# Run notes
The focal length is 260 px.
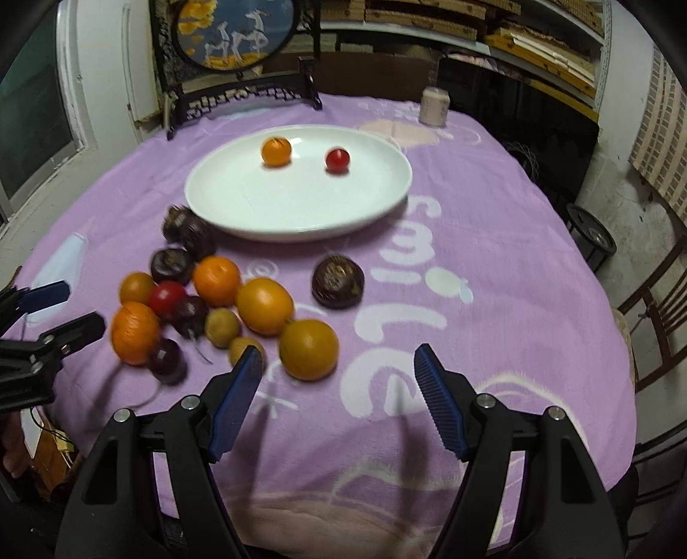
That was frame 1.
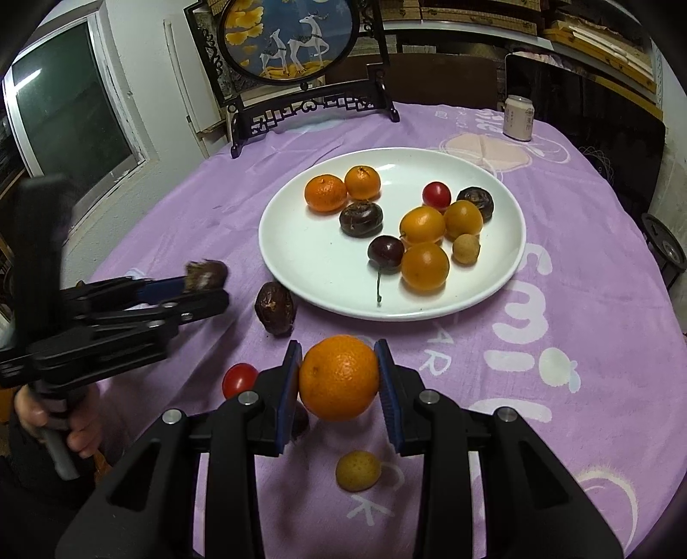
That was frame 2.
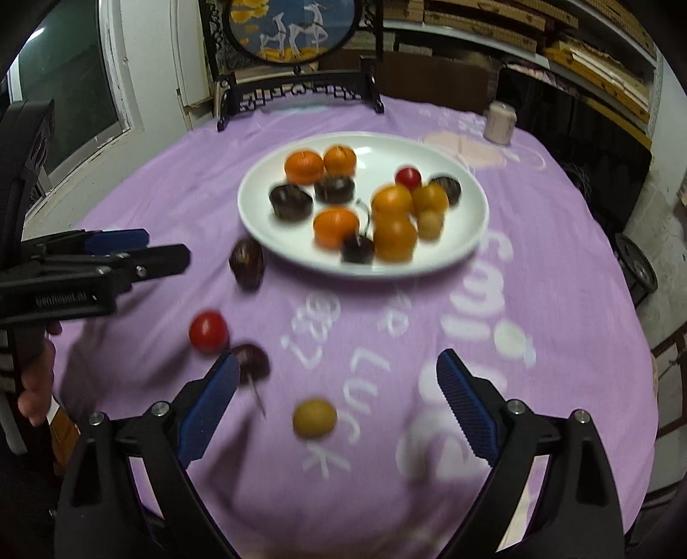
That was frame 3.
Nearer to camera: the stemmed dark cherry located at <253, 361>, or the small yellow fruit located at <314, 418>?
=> the small yellow fruit
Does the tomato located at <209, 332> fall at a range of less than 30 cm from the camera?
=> yes
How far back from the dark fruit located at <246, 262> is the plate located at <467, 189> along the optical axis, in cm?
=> 6.7 cm
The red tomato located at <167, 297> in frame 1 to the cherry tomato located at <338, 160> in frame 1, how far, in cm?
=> 23.3 cm
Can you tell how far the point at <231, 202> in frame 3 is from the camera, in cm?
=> 28.7 cm
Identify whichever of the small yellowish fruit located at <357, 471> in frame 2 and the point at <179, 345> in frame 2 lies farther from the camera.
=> the point at <179, 345> in frame 2
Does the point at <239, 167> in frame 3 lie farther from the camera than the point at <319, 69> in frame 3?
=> no
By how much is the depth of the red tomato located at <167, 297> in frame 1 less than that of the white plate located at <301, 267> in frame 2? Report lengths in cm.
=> 6.9 cm
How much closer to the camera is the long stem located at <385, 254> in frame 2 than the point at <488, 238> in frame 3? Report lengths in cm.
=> 3.6 cm
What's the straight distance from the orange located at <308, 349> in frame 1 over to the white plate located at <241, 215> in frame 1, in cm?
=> 17.1 cm
